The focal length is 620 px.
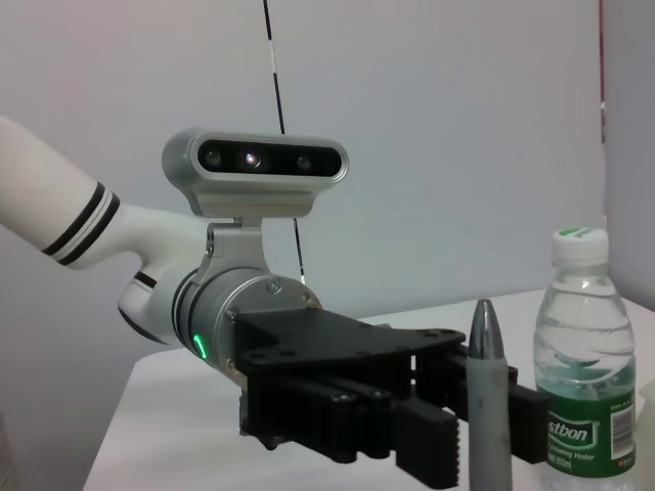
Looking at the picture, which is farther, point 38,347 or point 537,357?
point 38,347

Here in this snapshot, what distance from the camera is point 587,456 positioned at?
15.01 inches

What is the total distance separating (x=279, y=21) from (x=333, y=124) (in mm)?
132

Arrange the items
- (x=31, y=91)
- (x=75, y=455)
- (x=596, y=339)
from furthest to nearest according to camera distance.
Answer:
(x=75, y=455)
(x=31, y=91)
(x=596, y=339)

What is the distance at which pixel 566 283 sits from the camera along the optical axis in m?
0.381

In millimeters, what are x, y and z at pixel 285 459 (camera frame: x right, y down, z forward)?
(-40, 173, 505)

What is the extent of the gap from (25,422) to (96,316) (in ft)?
0.569

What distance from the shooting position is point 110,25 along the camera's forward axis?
2.326 ft

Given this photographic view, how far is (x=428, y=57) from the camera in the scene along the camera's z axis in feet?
2.469

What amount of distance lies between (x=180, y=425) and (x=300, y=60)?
432mm

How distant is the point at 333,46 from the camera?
0.740 metres

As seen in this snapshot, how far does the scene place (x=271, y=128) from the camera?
759 millimetres

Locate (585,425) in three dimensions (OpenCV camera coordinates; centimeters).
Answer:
(15.2, 10.8, 37.8)

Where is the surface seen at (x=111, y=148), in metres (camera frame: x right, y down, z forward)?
(-0.266, -0.117, 0.744)

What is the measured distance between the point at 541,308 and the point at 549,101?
0.456 metres

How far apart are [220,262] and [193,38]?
0.485 metres

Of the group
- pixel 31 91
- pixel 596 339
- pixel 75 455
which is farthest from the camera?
pixel 75 455

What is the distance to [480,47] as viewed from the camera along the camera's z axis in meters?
0.755

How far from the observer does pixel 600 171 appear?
2.642 feet

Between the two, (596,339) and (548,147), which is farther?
(548,147)

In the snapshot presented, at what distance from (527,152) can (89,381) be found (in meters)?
0.633

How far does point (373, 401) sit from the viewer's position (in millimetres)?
181
